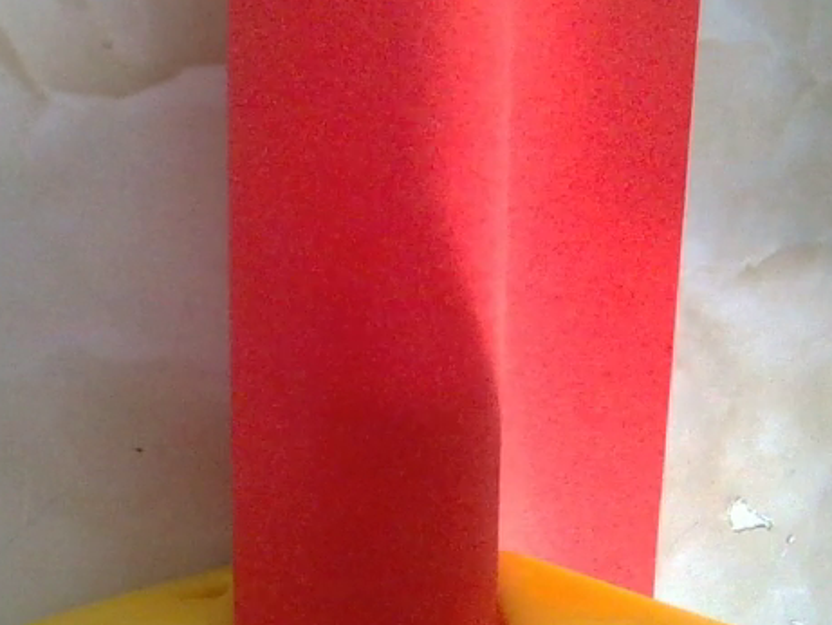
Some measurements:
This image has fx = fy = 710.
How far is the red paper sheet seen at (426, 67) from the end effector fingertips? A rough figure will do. About 7 cm.
